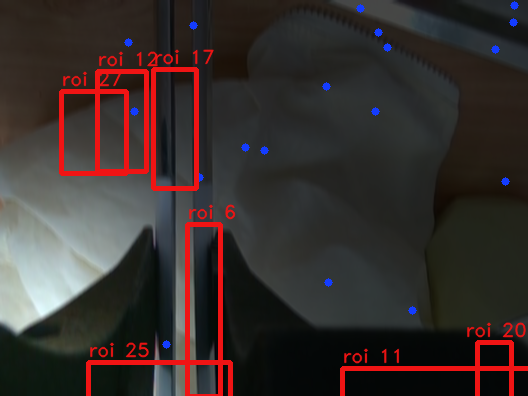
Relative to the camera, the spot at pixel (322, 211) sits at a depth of 9.3 inches.
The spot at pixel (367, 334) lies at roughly 1.4 inches from the camera.
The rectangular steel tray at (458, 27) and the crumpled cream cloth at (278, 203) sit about 4.9 inches from each other.
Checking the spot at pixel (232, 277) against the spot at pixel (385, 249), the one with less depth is the spot at pixel (232, 277).
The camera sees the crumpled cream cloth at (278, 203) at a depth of 9.2 inches.
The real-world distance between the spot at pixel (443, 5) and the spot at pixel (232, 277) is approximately 8.1 inches.
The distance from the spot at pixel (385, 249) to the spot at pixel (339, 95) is 3.0 inches.
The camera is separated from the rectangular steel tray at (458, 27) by 9.7 inches.
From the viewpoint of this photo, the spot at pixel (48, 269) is 9.0 inches away.
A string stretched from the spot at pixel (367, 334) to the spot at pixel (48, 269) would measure 8.9 inches.
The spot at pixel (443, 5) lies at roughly 9.7 inches from the camera.
